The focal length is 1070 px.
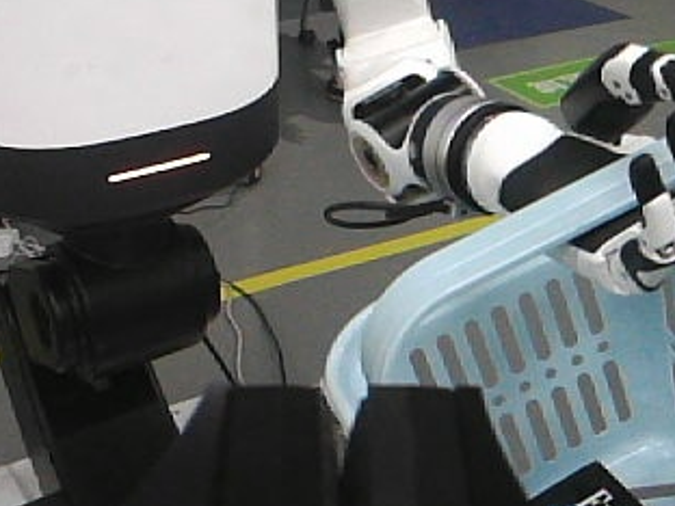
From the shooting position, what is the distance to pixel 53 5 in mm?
669

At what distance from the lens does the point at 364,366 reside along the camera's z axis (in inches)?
15.47

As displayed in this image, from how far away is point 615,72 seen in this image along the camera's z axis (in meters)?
0.537

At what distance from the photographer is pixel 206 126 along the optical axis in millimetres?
759

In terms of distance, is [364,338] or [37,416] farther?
[37,416]

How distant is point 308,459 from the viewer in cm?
10.4

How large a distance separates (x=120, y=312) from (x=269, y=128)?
0.196 metres

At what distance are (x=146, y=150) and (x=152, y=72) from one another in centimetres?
5.6

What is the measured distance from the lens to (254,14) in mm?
759

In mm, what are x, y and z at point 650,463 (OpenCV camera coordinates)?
(170, 114, 591)

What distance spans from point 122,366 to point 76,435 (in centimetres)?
19.3

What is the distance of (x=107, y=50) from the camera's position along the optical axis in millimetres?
696

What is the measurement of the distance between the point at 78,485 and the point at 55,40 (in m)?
0.496

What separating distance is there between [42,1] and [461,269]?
1.275ft

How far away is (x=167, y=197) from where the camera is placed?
76.8 centimetres

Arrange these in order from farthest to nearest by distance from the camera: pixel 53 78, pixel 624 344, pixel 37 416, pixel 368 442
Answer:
pixel 37 416 > pixel 53 78 > pixel 624 344 > pixel 368 442

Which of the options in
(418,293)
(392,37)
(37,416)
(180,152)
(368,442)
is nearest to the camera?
(368,442)

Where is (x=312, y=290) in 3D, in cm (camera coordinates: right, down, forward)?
(-5.2, 7.8, 220.9)

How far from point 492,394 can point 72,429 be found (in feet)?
1.993

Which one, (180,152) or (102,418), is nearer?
(180,152)

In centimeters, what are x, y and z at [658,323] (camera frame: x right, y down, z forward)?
(17.2, 3.7, 57.5)

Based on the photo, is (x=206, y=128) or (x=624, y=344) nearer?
(x=624, y=344)

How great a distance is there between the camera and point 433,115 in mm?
688
